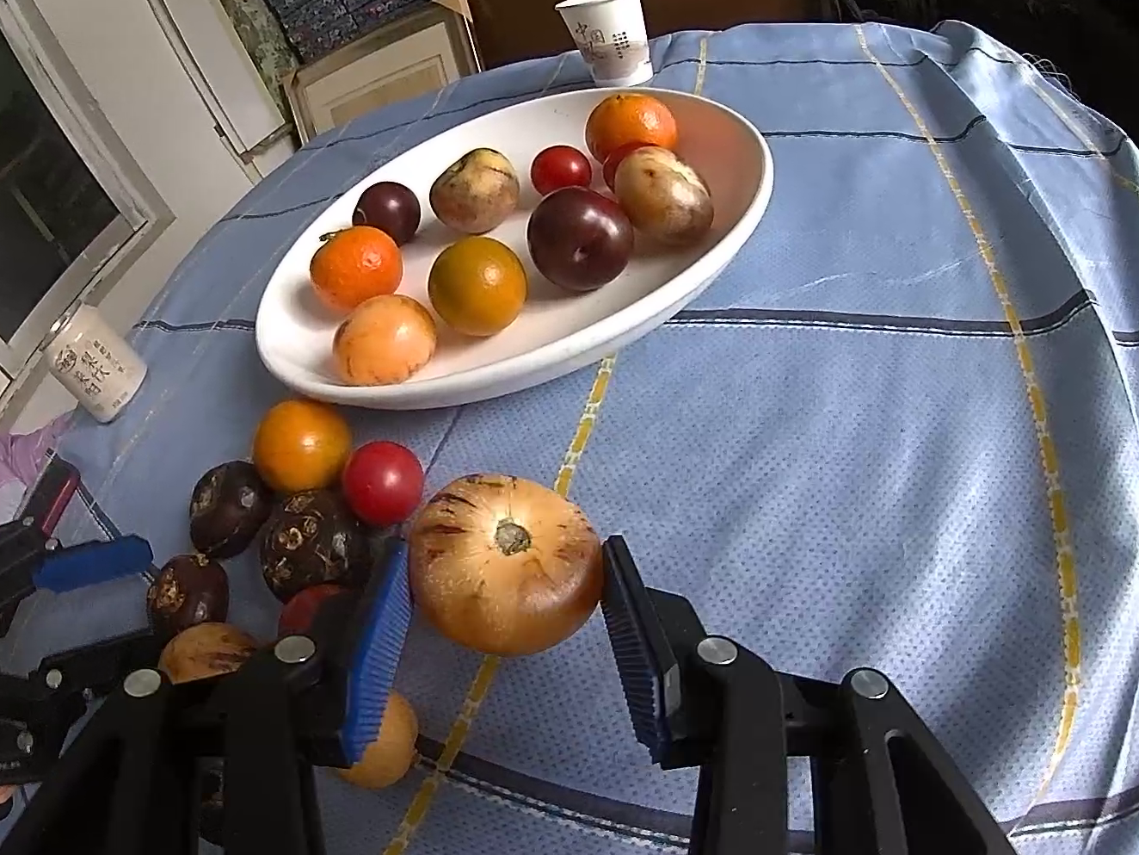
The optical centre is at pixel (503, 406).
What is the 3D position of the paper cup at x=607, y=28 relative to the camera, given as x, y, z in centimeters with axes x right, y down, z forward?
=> (8.0, -31.2, 33.8)
